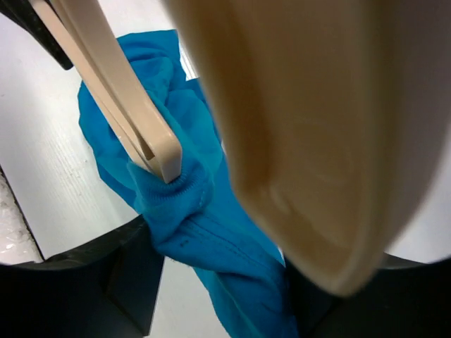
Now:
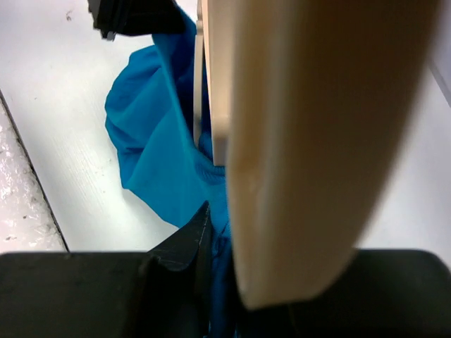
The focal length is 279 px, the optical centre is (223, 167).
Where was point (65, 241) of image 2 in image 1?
[39, 248]
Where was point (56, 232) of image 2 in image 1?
[29, 238]
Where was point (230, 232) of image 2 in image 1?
moved
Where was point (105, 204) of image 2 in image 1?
[81, 208]
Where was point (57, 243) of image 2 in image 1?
[30, 250]
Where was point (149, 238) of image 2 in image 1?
hidden
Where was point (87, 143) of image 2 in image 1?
[61, 143]
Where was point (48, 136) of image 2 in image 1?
[19, 136]
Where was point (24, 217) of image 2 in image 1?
out of view
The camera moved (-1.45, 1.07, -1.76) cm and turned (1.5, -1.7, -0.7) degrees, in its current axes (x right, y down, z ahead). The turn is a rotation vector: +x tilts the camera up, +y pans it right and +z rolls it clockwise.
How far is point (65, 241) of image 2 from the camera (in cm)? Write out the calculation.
In image 1: (39, 248)
Lens distortion: small
Corrected for the turn = (39, 248) rotated by (-1.5, 1.7, 0.7) degrees = (48, 252)
Disparity in x = 48 - 65 = -17 px
Pixels from centre = 48 - 223 = -175 px
Depth = (focal length · move right - pixels from centre · move ahead) / disparity = (279 · (-1.45) - (-175) · (-1.76)) / (-17) = (-404.55 - 308) / (-17) = -712.55 / (-17) = 41.9 cm
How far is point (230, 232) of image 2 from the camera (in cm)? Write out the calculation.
In image 1: it moved, so can't triangulate
Depth ≈ 7.6 cm
